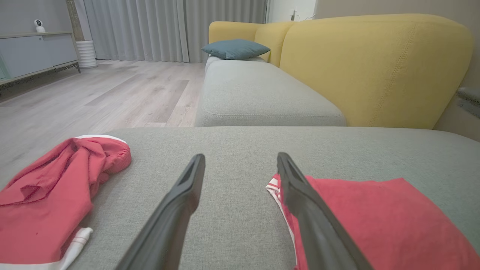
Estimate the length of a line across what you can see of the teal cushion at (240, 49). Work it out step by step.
Real size ≈ 65.2 cm
Edge pixels: (201, 49), (270, 49)
Size in pixels = 270 - 201 = 69 px
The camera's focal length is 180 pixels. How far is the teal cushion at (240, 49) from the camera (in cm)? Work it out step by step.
Depth = focal length × real size / size in pixels = 180 × 65.2 / 69 = 170.1 cm
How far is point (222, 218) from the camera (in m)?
0.23
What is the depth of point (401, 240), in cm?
17.0
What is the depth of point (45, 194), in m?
0.21
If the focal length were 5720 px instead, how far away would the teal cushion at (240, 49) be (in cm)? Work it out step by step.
Depth = focal length × real size / size in pixels = 5720 × 65.2 / 69 = 5405.0 cm
